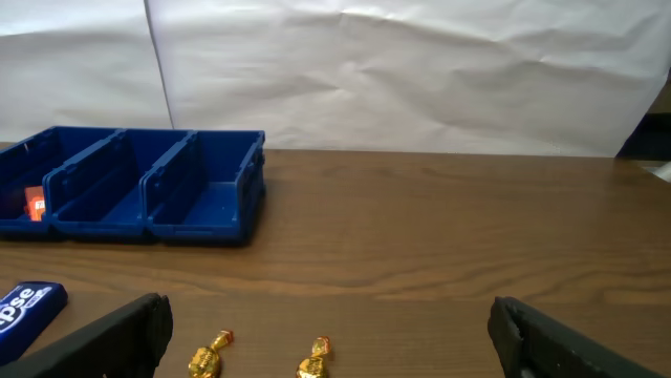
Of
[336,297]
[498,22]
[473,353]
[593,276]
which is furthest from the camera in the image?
[498,22]

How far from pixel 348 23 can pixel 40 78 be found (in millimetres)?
511

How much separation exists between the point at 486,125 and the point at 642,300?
1.133 ft

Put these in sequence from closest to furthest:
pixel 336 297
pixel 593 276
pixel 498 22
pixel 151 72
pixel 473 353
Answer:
pixel 473 353
pixel 336 297
pixel 593 276
pixel 498 22
pixel 151 72

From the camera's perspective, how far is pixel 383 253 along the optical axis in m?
0.379

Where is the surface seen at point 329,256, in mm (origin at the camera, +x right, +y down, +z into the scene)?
(-4, 70, 372)

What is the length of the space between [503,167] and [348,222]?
316 mm

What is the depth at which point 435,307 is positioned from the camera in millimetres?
314

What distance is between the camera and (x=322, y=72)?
0.546m

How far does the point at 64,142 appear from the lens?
46.8cm

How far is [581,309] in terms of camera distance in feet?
1.039

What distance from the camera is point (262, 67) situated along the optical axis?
21.37 inches

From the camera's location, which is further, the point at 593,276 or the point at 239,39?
the point at 239,39

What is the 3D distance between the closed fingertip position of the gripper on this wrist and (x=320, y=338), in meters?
0.193

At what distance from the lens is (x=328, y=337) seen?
283 mm

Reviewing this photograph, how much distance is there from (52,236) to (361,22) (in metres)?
0.482

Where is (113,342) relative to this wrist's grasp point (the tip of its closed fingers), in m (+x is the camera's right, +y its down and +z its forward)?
(-0.048, 0.002, -0.025)

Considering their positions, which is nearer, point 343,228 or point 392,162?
point 343,228

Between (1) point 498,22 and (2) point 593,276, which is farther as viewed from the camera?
(1) point 498,22

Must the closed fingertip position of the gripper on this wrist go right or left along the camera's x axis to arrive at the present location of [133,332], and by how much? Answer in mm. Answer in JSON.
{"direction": "left", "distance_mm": 48}

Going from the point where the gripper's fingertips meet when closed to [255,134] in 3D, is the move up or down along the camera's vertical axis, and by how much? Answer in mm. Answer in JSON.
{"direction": "up", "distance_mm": 107}

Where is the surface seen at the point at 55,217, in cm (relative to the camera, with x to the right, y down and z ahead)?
(-28.9, 2.6, 35.3)

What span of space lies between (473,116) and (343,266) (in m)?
0.380

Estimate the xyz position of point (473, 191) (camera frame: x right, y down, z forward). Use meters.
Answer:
(0.205, -0.001, 0.504)

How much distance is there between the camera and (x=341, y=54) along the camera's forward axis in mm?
532

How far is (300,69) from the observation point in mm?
544

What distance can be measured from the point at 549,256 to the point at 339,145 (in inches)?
14.18
